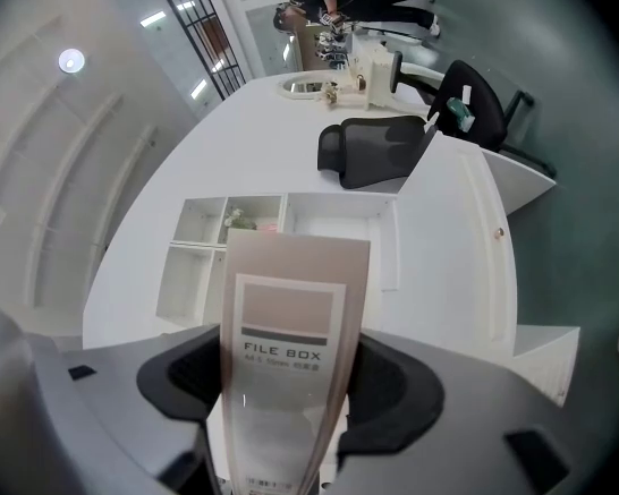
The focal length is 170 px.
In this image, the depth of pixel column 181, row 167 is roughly 1.28m.
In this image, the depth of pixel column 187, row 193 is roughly 1.17m.
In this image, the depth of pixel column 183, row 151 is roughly 1.36m.
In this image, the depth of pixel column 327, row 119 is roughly 1.25m.
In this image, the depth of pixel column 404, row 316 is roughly 0.61m.
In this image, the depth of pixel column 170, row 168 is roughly 1.31m.
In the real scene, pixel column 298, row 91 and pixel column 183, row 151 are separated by 1.39m, point to point.
